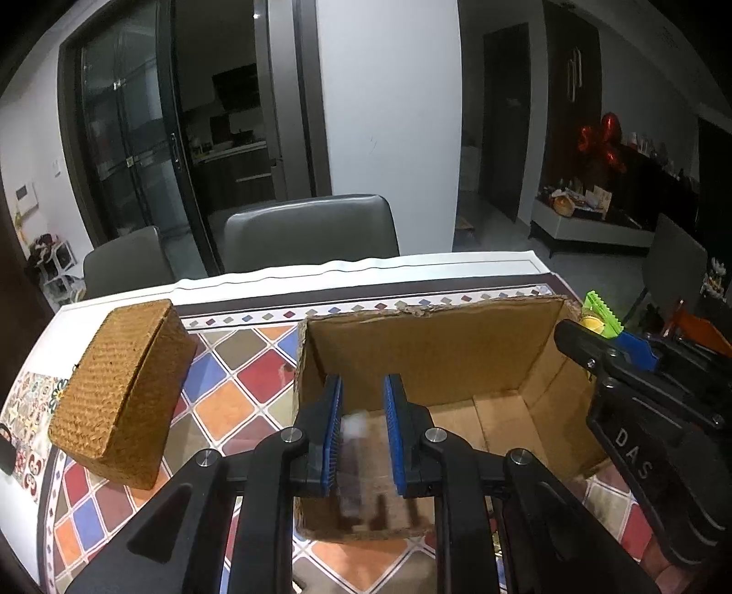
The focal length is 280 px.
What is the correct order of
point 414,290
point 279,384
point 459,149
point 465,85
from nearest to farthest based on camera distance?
point 279,384 < point 414,290 < point 459,149 < point 465,85

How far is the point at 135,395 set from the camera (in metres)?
0.230

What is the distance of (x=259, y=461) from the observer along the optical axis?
6.4cm

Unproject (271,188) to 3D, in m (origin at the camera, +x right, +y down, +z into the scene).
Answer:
(-1.048, -1.404, 2.899)

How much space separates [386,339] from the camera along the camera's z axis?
217 mm

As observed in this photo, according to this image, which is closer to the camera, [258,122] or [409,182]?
[409,182]

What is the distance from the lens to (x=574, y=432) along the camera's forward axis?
0.190 meters

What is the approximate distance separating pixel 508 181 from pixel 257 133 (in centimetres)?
288.2

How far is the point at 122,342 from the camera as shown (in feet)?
0.905

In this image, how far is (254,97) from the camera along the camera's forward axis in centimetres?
242.0

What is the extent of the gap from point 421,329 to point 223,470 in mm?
175

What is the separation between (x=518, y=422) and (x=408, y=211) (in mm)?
1173

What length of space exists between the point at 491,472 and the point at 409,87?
1.279 meters

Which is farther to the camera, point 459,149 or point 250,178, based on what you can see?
point 250,178

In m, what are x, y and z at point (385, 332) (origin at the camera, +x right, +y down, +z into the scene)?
(0.017, 0.017, 0.212)

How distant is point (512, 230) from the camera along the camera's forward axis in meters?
2.318

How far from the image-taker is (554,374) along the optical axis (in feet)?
0.747

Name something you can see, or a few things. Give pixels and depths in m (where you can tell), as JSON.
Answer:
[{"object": "open cardboard box", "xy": [434, 352], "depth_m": 0.232}, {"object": "woven wicker box", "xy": [123, 388]}, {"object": "long dark fruit-leather bar", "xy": [357, 457], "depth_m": 0.256}]
